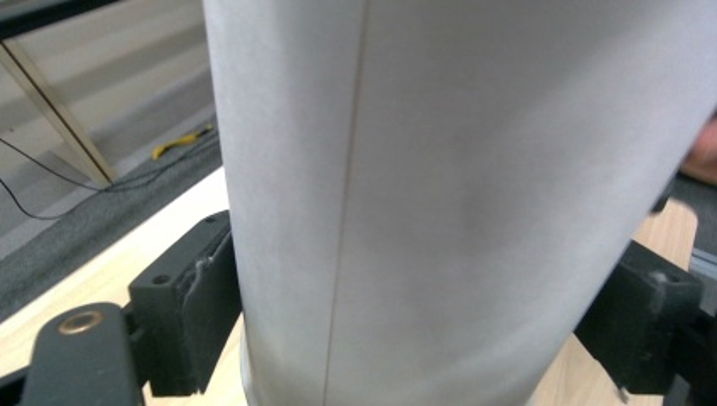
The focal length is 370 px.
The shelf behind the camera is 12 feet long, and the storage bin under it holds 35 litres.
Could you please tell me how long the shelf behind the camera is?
The shelf behind the camera is 12 feet long.
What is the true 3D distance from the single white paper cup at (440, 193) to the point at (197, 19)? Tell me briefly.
186.3cm
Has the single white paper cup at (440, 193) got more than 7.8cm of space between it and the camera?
No.
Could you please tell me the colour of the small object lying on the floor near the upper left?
Yellow
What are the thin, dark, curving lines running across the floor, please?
Cables or cords
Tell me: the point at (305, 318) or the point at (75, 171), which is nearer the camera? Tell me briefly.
Closer: the point at (305, 318)
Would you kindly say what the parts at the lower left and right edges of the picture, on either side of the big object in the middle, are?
They are the black fingers of a gripper.
